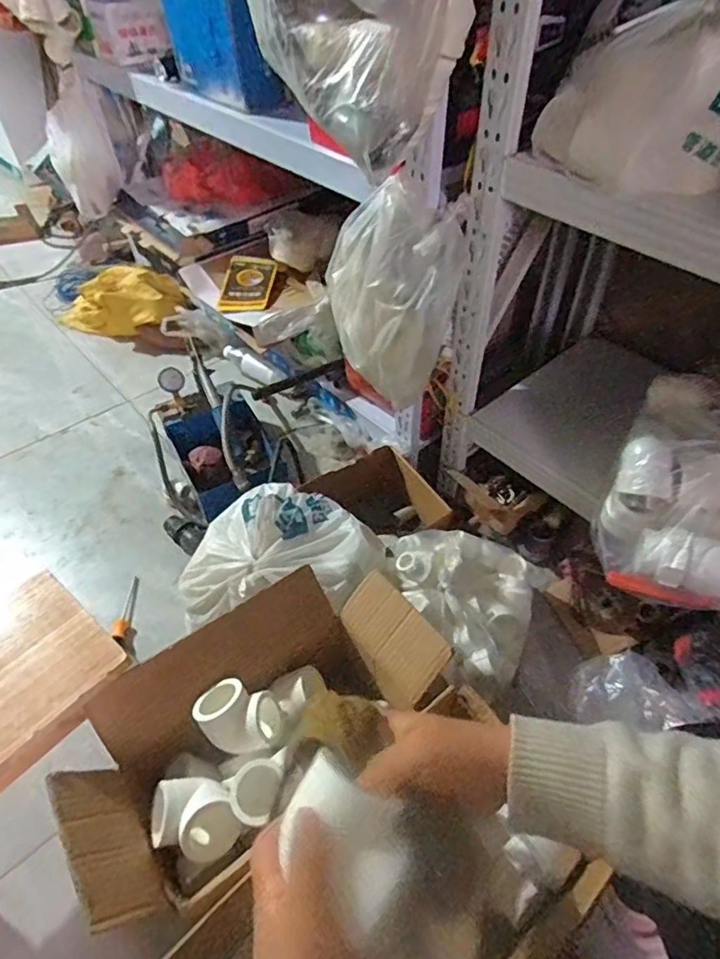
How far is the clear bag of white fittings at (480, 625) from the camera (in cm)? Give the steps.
Edges: (388, 563), (531, 618)
Actual span ≈ 25.0 cm
Apparent span = √((531 − 388)² + (618 − 563)²) = 153 px
Focal length ≈ 550 px
Depth = focal length × actual span ÷ apparent span = 550 × 25.0 ÷ 153 = 89.9 cm
